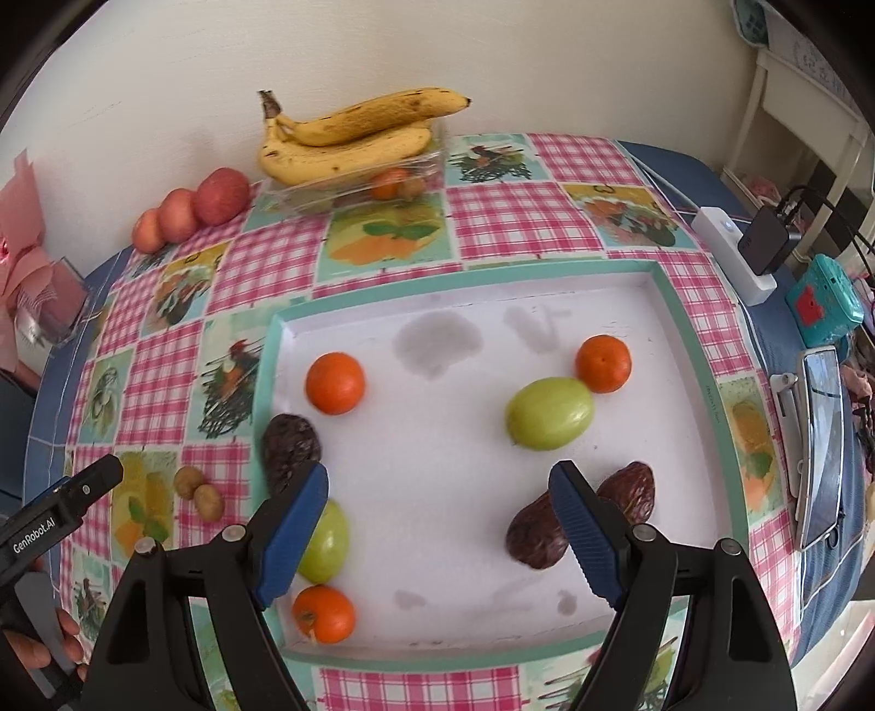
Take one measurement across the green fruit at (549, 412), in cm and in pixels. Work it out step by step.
Real span ≈ 3.7 cm
Edges: (540, 379), (559, 447)
Span in the image = sqrt((559 - 540)^2 + (447 - 379)^2) = 71 px
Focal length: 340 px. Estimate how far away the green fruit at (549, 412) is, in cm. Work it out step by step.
Distance from the camera = focal length * real span / span in the image = 340 * 3.7 / 71 = 17.7 cm
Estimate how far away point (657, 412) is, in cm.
18.7
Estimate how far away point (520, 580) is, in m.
0.158
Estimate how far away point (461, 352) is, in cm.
22.0
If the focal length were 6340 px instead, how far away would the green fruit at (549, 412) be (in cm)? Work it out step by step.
Distance from the camera = focal length * real span / span in the image = 6340 * 3.7 / 71 = 330.4 cm
